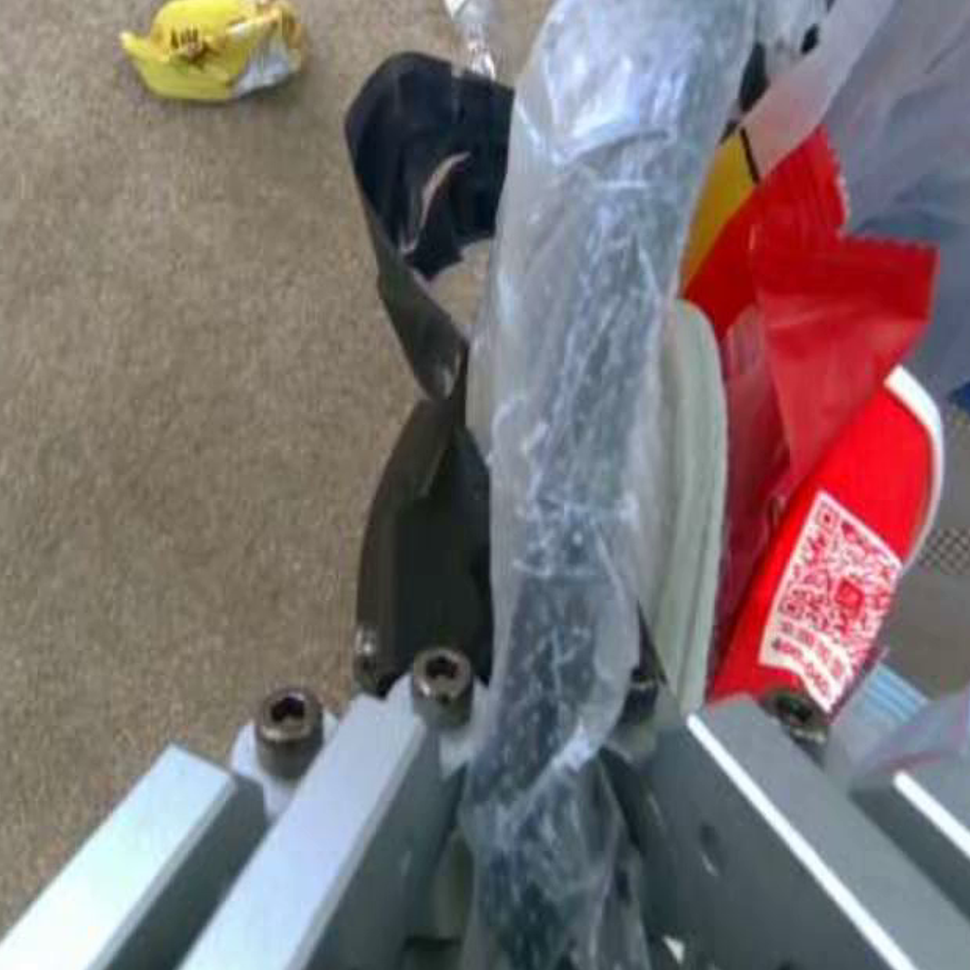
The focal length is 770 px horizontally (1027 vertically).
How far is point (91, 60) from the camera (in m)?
0.43
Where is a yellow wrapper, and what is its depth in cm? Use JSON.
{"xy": [218, 46], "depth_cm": 41.5}
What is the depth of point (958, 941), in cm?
6.3
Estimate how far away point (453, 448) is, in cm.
13.2
